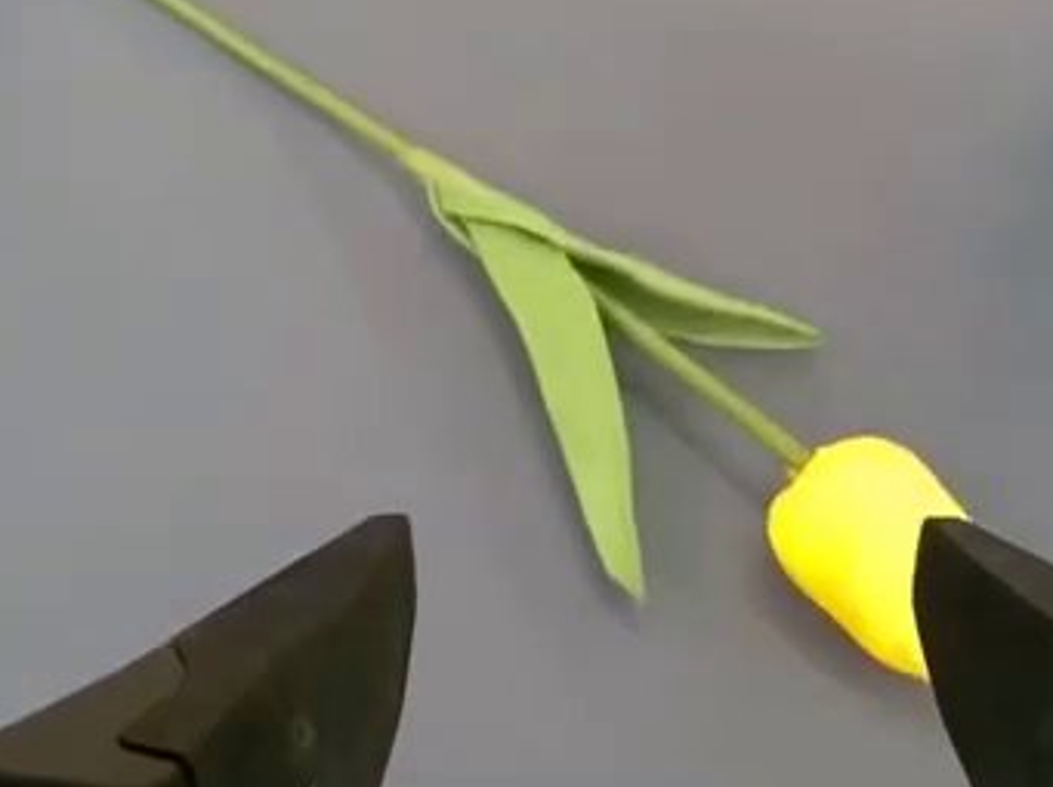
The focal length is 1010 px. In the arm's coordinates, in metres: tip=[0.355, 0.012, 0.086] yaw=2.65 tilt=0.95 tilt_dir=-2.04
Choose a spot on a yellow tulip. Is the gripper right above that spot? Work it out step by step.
Yellow tulip: pixel (856, 544)
Where the gripper would land: (653, 770)
Offset right in the picture: about 0.037 m
Offset up in the picture: about 0.033 m
Picture right, in the arm's axes = (cos(yaw), sin(yaw)) = (cos(2.65), sin(2.65)) = (-0.882, 0.472)
Picture up, in the arm's axes = (-sin(yaw), cos(yaw)) = (-0.472, -0.882)
Move = offset right * picture right + offset up * picture up = 0.037 * (-0.882, 0.472) + 0.033 * (-0.472, -0.882) = (-0.048, -0.012) m
Target = tip + move = (0.355, 0.012) + (-0.048, -0.012) = (0.307, 0.000) m
Length of the move = sqrt((-0.048)^2 + (-0.012)^2) = 0.049 m
Lined up (within 0.02 m)? 0.049 >= 0.02, so no
